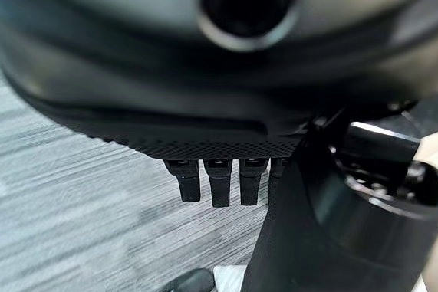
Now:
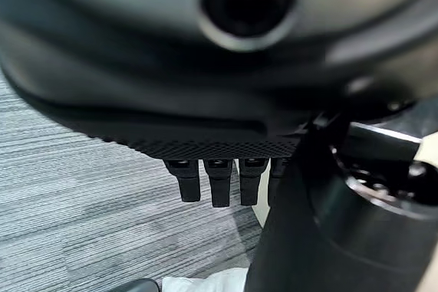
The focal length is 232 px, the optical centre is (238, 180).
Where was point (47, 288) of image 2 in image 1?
[120, 286]
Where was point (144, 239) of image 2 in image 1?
[192, 236]
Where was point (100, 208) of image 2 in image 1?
[151, 213]
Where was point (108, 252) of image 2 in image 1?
[165, 250]
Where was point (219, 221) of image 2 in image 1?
[253, 213]
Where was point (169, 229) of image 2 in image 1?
[212, 225]
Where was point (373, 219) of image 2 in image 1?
on the gripper
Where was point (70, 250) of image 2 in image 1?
[133, 252]
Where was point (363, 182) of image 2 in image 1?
on the gripper
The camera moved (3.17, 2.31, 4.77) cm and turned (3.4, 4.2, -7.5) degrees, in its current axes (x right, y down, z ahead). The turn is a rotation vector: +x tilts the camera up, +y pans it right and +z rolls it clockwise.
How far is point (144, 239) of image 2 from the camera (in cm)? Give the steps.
Match in image 1: (192, 236)
Lens distortion: small
Corrected for the turn = (192, 236) rotated by (-3.4, -4.2, 7.5) degrees = (165, 244)
Disparity in x = 165 - 144 = 21 px
Pixels from centre = 165 - 238 = -73 px
Depth = (focal length * move right - pixels from centre * move ahead) / disparity = (232 * 3.17 - (-73) * 4.77) / 21 = (735.44 - (-348.21)) / 21 = 1083.65 / 21 = 51.6 cm
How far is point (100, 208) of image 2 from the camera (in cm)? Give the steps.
Match in image 1: (151, 213)
Lens distortion: small
Corrected for the turn = (151, 213) rotated by (-3.4, -4.2, 7.5) degrees = (125, 215)
Disparity in x = 125 - 100 = 25 px
Pixels from centre = 125 - 238 = -113 px
Depth = (focal length * move right - pixels from centre * move ahead) / disparity = (232 * 3.17 - (-113) * 4.77) / 25 = (735.44 - (-539.01)) / 25 = 1274.45 / 25 = 51.0 cm
